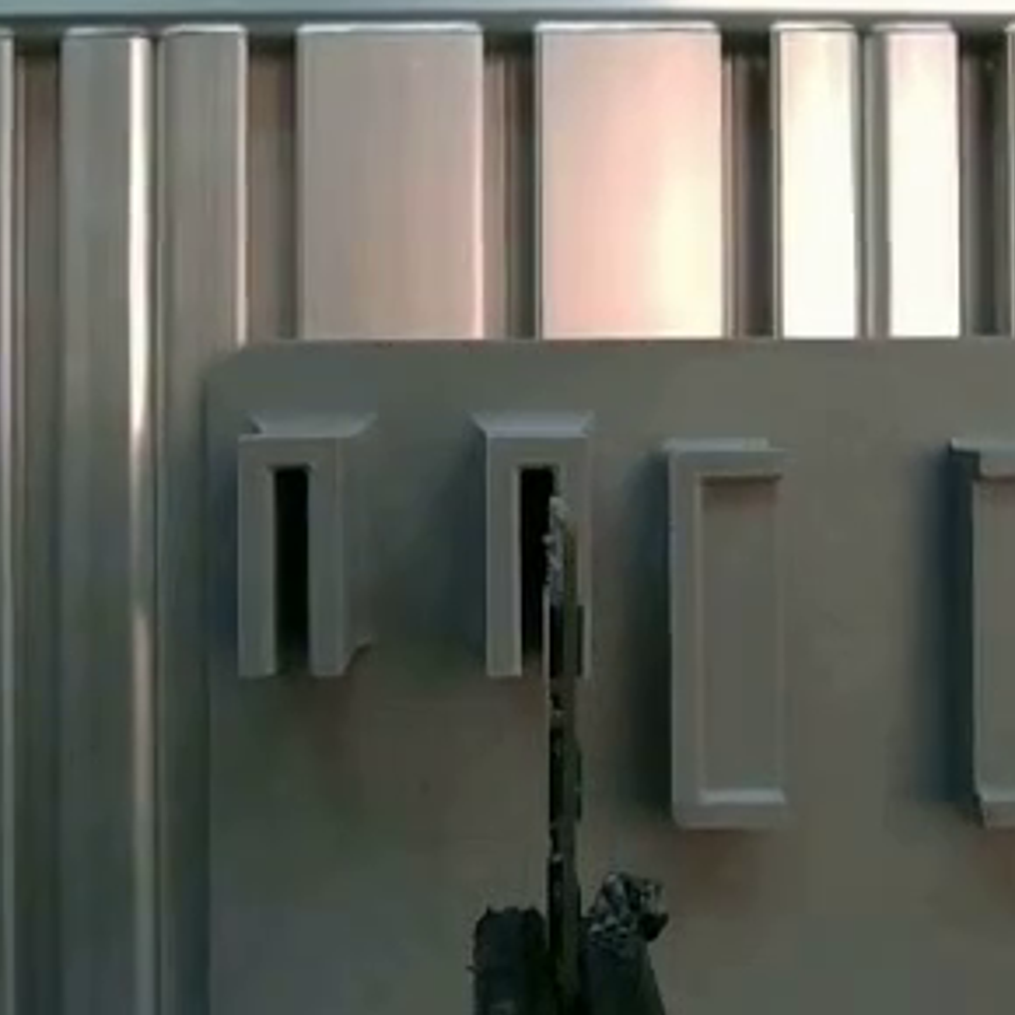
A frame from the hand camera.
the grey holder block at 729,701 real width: 0.02 m
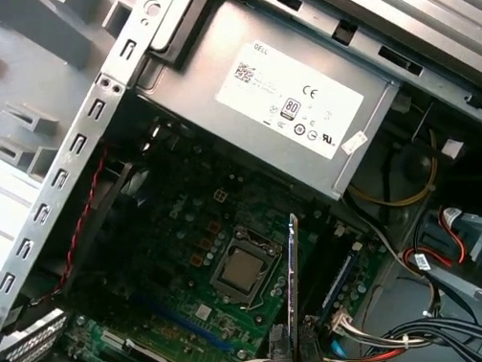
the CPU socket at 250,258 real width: 0.05 m
